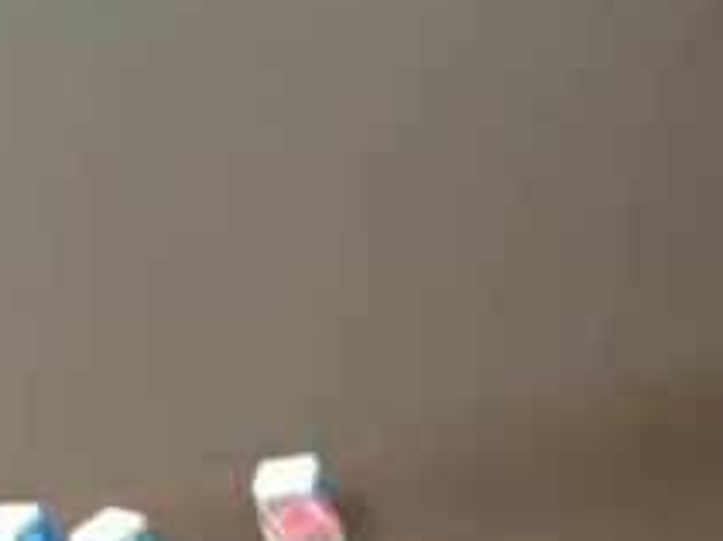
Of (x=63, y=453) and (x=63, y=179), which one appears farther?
(x=63, y=453)

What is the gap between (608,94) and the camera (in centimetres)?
58.3

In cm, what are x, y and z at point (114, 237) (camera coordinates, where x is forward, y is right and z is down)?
(60.9, -13.7, -1.8)

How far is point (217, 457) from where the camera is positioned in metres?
0.65

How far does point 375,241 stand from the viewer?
60.8 cm

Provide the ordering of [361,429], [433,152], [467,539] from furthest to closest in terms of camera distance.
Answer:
[361,429], [433,152], [467,539]

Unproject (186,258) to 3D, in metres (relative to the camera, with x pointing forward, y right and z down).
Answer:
(0.613, -0.098, -0.006)

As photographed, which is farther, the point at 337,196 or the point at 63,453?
the point at 63,453

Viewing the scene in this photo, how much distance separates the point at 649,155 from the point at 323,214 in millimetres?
172

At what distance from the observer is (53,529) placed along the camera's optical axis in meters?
0.59

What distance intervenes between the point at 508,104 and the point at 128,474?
0.31 m

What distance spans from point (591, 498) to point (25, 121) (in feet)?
1.14

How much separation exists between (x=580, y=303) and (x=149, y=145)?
0.818 feet

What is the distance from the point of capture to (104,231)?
0.61m

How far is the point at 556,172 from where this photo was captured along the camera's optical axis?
59.6 cm

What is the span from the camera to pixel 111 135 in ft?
1.94

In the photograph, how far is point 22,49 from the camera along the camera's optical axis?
576 millimetres

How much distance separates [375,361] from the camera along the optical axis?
0.63m

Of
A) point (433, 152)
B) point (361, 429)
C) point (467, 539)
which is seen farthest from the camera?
point (361, 429)

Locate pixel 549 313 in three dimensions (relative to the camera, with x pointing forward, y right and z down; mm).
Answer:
(621, 102, 24)

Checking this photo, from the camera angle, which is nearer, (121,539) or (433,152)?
(121,539)

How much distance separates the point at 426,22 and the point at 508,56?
4.5 cm

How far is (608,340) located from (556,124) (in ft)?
0.41
